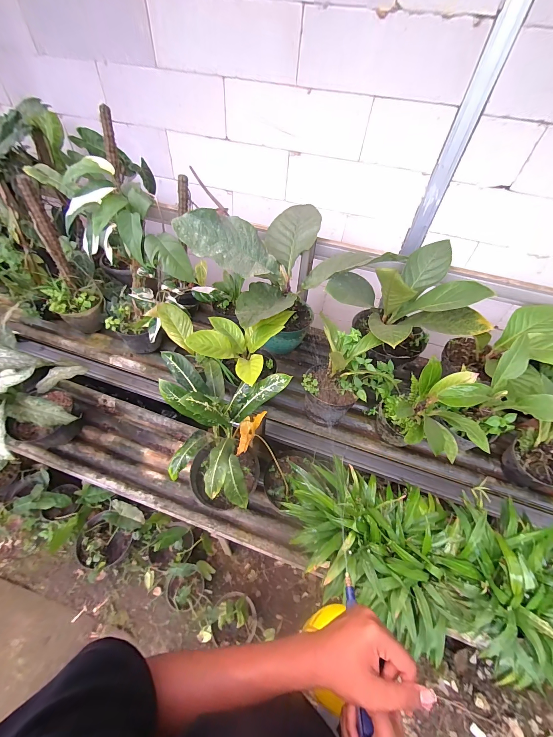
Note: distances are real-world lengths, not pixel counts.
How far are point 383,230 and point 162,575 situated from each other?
6.151ft

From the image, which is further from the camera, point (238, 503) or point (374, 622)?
point (238, 503)

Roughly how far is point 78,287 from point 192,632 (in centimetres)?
147.7

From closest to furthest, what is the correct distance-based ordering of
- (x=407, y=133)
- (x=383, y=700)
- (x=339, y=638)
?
(x=383, y=700) < (x=339, y=638) < (x=407, y=133)

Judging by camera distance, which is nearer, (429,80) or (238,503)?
(238,503)

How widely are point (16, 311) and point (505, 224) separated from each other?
82.84 inches

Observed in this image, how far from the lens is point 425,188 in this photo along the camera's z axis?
3.964 feet

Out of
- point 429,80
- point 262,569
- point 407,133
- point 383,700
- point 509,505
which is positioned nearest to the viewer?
point 383,700

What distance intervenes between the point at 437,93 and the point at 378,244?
0.551 meters

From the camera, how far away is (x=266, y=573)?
139.5 centimetres

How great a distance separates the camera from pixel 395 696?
0.307 m

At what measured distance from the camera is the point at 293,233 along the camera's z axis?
1.107m

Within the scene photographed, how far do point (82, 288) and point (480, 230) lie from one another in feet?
5.529

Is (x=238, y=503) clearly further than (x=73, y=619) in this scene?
No

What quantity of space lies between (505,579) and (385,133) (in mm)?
1559

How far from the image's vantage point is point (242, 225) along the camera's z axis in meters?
0.935

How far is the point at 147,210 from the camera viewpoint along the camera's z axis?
0.865 metres

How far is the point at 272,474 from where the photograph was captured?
1059 mm

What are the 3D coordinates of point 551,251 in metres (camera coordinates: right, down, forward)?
(1.165, -0.498, 1.211)

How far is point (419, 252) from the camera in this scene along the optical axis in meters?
1.046

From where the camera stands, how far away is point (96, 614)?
1.198 meters

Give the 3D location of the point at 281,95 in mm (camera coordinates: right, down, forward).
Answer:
(19, -1123, 1176)

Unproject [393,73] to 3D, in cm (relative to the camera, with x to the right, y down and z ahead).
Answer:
(42.1, -106.0, 102.6)
